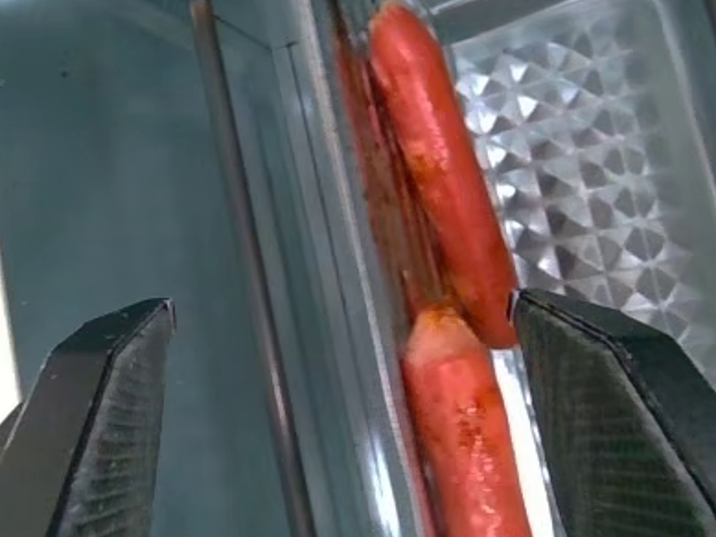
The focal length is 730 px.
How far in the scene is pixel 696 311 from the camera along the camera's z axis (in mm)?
263

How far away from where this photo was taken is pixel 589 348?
3.13 inches

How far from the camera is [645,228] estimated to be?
26.9 centimetres

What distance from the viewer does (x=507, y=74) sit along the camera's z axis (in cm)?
28.2

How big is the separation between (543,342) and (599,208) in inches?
7.65

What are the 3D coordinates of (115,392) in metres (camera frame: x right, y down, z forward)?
(-0.025, 0.013, 0.073)

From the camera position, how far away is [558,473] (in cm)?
9.4

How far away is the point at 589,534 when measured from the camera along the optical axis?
8.4 cm

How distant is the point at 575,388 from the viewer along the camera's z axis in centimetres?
8.4

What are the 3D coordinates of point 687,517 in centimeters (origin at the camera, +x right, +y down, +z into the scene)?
(2.8, 2.1, 6.4)

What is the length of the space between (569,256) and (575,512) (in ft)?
0.652

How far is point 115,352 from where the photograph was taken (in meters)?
0.077

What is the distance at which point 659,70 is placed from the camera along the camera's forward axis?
265 mm

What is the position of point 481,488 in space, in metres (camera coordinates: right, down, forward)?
(0.022, 0.040, 0.133)

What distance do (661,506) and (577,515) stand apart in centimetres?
2.1
